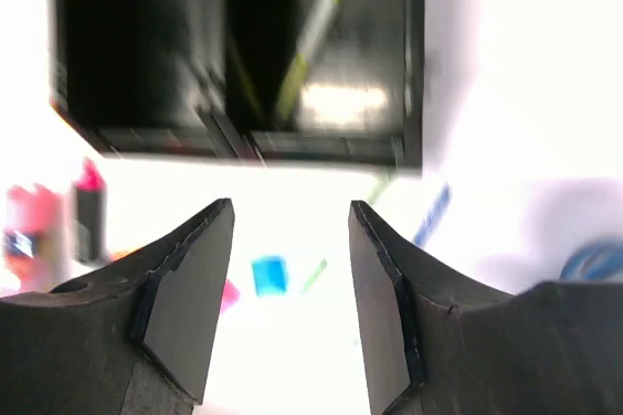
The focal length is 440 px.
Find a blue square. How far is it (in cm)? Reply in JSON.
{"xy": [270, 268], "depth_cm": 32.2}
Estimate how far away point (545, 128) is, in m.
0.26
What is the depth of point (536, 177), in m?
0.27
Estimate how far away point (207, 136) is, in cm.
28.5
